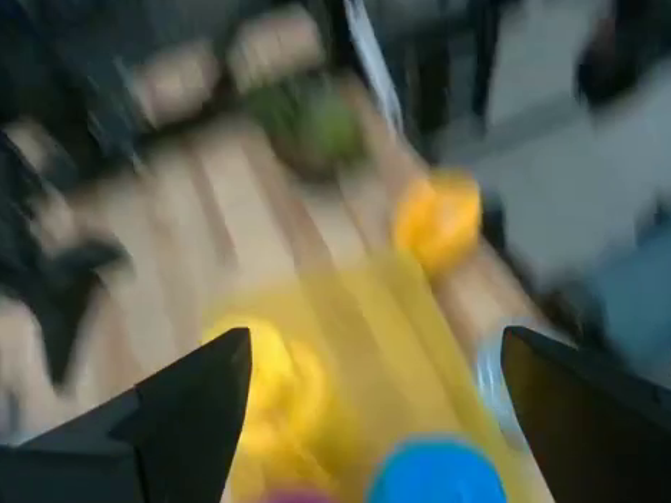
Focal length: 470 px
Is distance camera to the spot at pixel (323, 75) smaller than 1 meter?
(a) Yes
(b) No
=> (a)
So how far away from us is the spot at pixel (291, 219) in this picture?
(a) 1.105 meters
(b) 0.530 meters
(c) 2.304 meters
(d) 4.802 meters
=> (b)
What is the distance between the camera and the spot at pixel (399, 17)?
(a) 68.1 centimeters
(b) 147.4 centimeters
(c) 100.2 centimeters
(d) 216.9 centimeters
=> (a)
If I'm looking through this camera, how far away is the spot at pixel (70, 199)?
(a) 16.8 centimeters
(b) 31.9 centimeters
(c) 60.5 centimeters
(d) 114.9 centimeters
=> (c)
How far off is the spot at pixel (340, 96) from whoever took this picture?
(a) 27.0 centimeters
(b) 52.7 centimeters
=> (b)
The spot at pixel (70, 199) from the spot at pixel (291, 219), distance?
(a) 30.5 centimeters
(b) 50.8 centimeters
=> (a)
